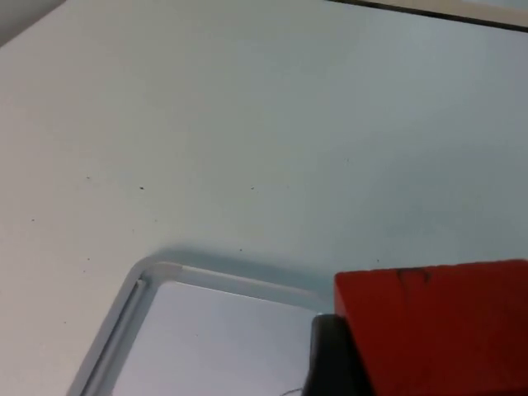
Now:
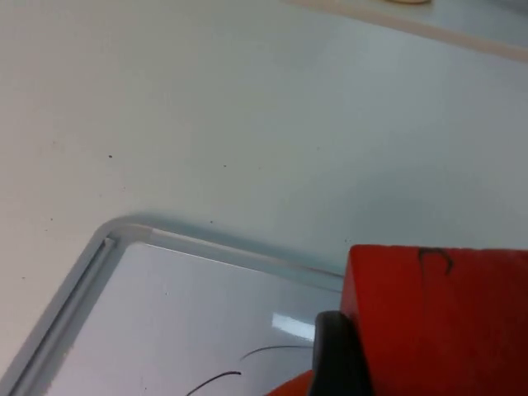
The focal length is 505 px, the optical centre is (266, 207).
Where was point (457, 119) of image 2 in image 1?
[494, 110]
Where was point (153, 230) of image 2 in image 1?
[184, 266]
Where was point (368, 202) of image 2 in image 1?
[400, 215]
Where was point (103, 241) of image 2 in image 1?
[136, 283]
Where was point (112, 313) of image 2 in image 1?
[147, 357]
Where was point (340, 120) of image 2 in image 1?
[368, 125]
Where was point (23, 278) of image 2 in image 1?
[64, 326]
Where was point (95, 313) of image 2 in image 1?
[131, 359]
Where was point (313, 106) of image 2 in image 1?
[339, 112]
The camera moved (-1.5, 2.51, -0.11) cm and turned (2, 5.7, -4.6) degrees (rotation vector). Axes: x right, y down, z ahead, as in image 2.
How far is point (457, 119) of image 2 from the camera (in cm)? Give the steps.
In image 1: (494, 110)
Lens distortion: small
Without the rotation = (494, 110) rotated by (-2, -5.7, 4.6) degrees = (441, 147)
Disparity in y = 147 - 119 = 28 px
Pixels from centre = 147 - 207 = -60 px
Depth = (focal length * move down - pixels from centre * move ahead) / disparity = (505 * 2.51 - (-60) * (-0.11)) / 28 = (1267.55 - 6.6) / 28 = 1260.95 / 28 = 45.0 cm
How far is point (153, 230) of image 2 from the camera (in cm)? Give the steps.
In image 1: (184, 266)
Lens distortion: small
Without the rotation = (184, 266) rotated by (-2, -5.7, 4.6) degrees = (126, 276)
Disparity in y = 276 - 230 = 46 px
Pixels from centre = 276 - 207 = 69 px
Depth = (focal length * move down - pixels from centre * move ahead) / disparity = (505 * 2.51 - 69 * (-0.11)) / 46 = (1267.55 - (-7.59)) / 46 = 1275.14 / 46 = 27.7 cm
